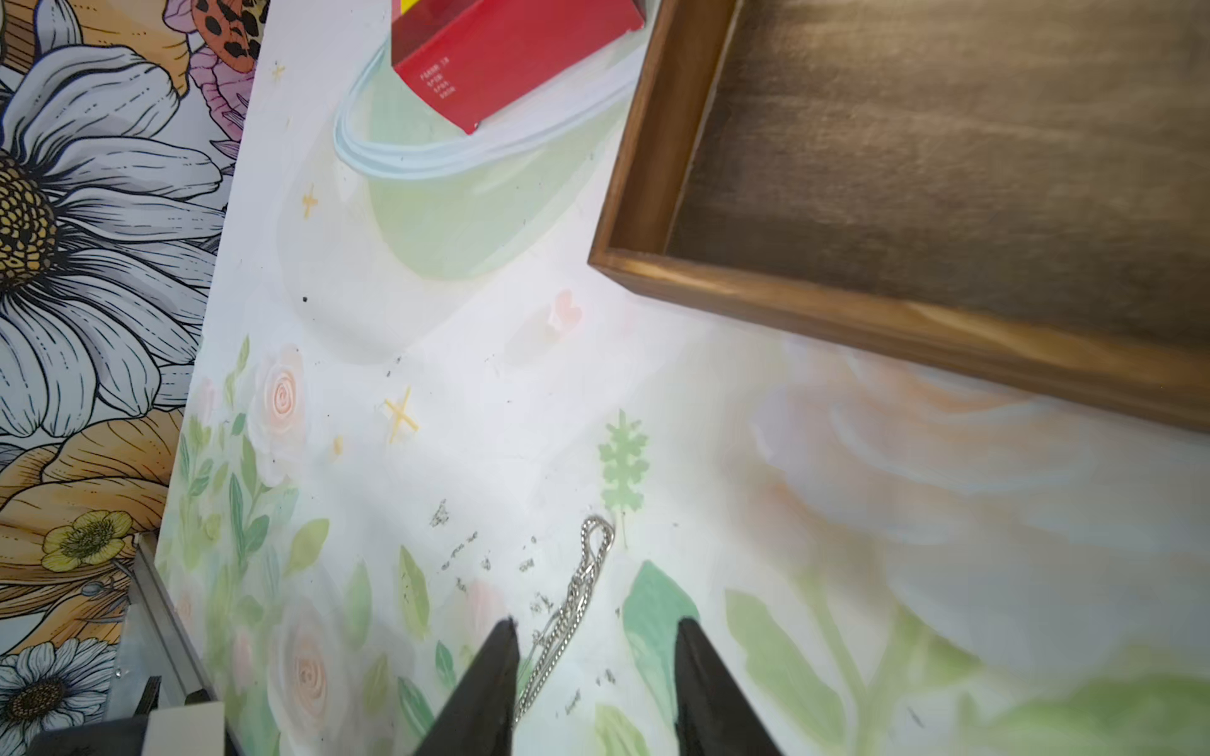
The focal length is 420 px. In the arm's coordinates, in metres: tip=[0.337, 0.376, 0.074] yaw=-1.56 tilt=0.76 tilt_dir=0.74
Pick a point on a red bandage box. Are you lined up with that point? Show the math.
Red bandage box: pixel (472, 51)
Where the gripper would land if lowered vertically: (695, 560)
Gap right in the image: about -0.079 m
Gap up in the image: about 0.188 m
Image right, in the arm's axes = (cos(yaw), sin(yaw)) = (cos(-1.56), sin(-1.56)) = (0.011, -1.000)
Image up, in the arm's axes = (-sin(yaw), cos(yaw)) = (1.000, 0.011)
Move = gap right * image right + gap up * image up = -0.079 * (0.011, -1.000) + 0.188 * (1.000, 0.011) = (0.187, 0.081) m
Target = tip + move = (0.337, 0.376) + (0.187, 0.081) = (0.524, 0.457) m
Length of the move = sqrt(0.187^2 + 0.081^2) = 0.204 m
Lined up (within 0.02 m)? 0.204 >= 0.02, so no
